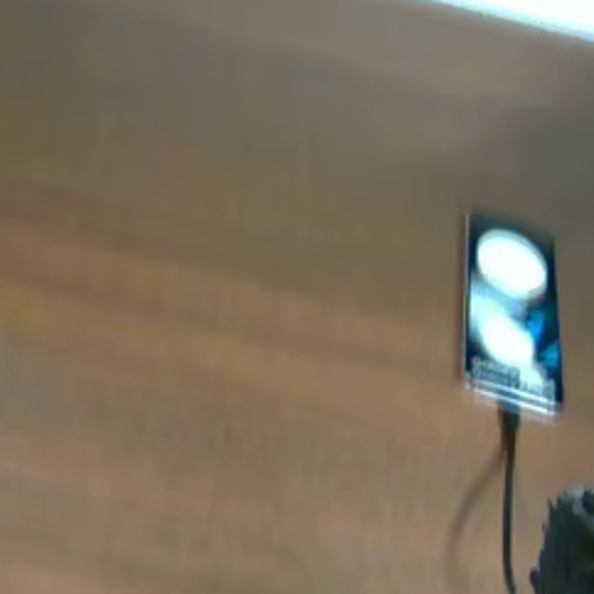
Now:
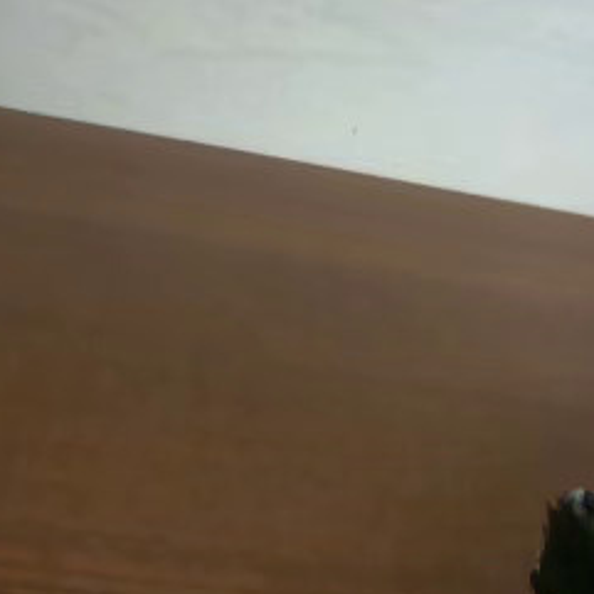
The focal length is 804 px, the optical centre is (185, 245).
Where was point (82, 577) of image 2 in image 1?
[136, 228]
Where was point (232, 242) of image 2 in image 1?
[246, 34]
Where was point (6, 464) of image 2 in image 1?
[98, 170]
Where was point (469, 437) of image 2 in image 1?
[367, 176]
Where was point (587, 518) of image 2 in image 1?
on the gripper
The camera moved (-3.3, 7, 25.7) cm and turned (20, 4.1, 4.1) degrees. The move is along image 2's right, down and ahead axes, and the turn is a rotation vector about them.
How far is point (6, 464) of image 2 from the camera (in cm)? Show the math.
In image 1: (98, 170)
Lens distortion: small
Corrected for the turn = (98, 170) rotated by (-20, -4.1, -4.1) degrees = (40, 465)
Parallax in x = 40 - 6 = 34 px
Pixels from centre = 40 - 185 = -145 px
Depth = (focal length * move right - pixels from centre * move ahead) / parallax = (804 * (-3.3) - (-145) * 25.7) / 34 = (-2653.2 - (-3726.5)) / 34 = 1073.3 / 34 = 31.6 cm
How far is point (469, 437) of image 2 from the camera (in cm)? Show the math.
In image 1: (367, 176)
Lens distortion: small
Corrected for the turn = (367, 176) rotated by (-20, -4.1, -4.1) degrees = (316, 449)
Parallax in x = 316 - 469 = -153 px
Pixels from centre = 316 - 185 = 131 px
Depth = (focal length * move right - pixels from centre * move ahead) / parallax = (804 * (-3.3) - 131 * 25.7) / (-153) = (-2653.2 - 3366.7) / (-153) = -6019.9 / (-153) = 39.3 cm
